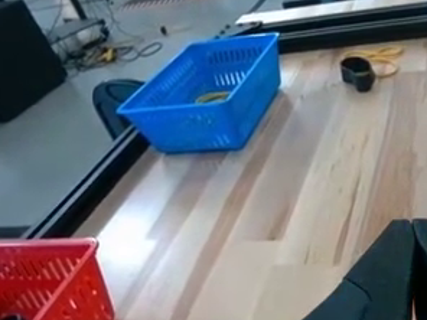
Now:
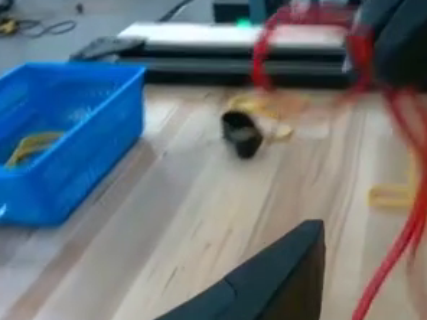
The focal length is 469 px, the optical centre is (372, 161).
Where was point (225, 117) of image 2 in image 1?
[344, 63]
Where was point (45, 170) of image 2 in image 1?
[233, 104]
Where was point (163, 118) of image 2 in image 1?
[292, 75]
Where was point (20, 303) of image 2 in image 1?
[234, 193]
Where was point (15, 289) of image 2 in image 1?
[227, 186]
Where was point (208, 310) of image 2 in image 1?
on the gripper
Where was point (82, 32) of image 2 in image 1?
[169, 50]
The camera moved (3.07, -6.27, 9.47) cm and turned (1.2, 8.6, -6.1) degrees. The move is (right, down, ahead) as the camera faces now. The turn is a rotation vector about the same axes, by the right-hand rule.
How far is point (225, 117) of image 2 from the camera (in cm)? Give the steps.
In image 1: (344, 63)
Lens distortion: small
With the camera's turn undone = (344, 63) rotated by (-1.2, -8.6, 6.1) degrees = (283, 65)
Disparity in x = 283 - 225 = 58 px
Pixels from centre = 283 - 372 = -89 px
Depth = (focal length * move right - pixels from centre * move ahead) / disparity = (469 * 3.07 - (-89) * 9.47) / 58 = (1439.83 - (-842.83)) / 58 = 2282.66 / 58 = 39.4 cm
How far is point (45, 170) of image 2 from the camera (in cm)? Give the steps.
In image 1: (233, 104)
Lens distortion: small
With the camera's turn undone = (233, 104) rotated by (-1.2, -8.6, 6.1) degrees = (160, 92)
Disparity in x = 160 - 45 = 115 px
Pixels from centre = 160 - 372 = -212 px
Depth = (focal length * move right - pixels from centre * move ahead) / disparity = (469 * 3.07 - (-212) * 9.47) / 115 = (1439.83 - (-2007.64)) / 115 = 3447.47 / 115 = 30.0 cm
